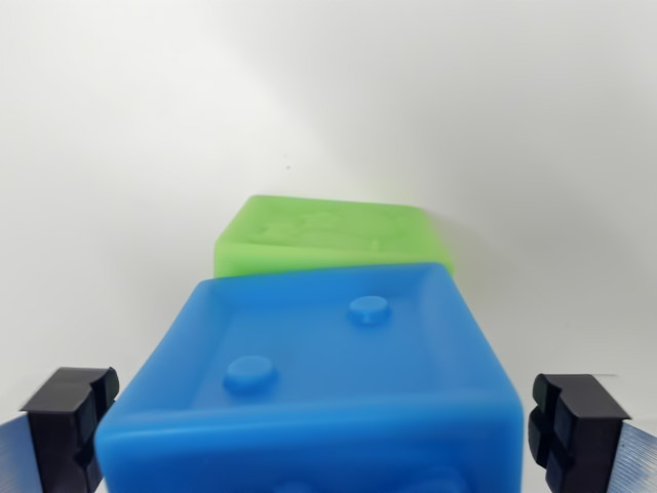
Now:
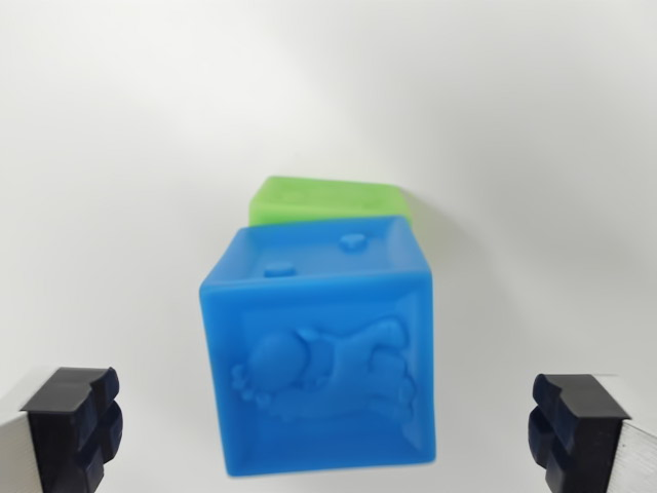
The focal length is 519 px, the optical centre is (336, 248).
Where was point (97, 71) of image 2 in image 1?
[14, 57]
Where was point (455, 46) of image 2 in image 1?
[501, 20]
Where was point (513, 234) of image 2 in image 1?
[573, 270]
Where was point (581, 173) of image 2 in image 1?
out of view
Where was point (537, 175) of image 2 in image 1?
[606, 192]
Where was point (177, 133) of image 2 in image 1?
[125, 139]
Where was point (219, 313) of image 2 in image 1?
[137, 475]
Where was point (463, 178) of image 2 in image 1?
[508, 197]
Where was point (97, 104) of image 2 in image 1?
[16, 101]
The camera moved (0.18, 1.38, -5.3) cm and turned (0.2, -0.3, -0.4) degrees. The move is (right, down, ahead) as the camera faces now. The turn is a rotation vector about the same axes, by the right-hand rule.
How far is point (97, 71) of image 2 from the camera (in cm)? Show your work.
Match in image 1: (14, 57)
Lens distortion: small
Without the rotation = (14, 57) rotated by (-0.2, 0.3, 0.4) degrees = (19, 57)
Parallax in x = 19 - 97 = -78 px
Pixels from centre = 19 - 336 = -317 px
Depth = (focal length × move right - pixels from centre × move ahead) / parallax = (519 × 0.18 - (-317) × (-5.3)) / (-78) = (93.42 - 1680.1) / (-78) = -1586.68 / (-78) = 20.3 cm
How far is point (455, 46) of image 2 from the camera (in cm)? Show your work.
Match in image 1: (501, 20)
Lens distortion: small
Without the rotation = (501, 20) rotated by (-0.2, 0.3, 0.4) degrees = (505, 23)
Parallax in x = 505 - 455 = 50 px
Pixels from centre = 505 - 336 = 169 px
Depth = (focal length × move right - pixels from centre × move ahead) / parallax = (519 × 0.18 - 169 × (-5.3)) / 50 = (93.42 - (-895.7)) / 50 = 989.12 / 50 = 19.8 cm
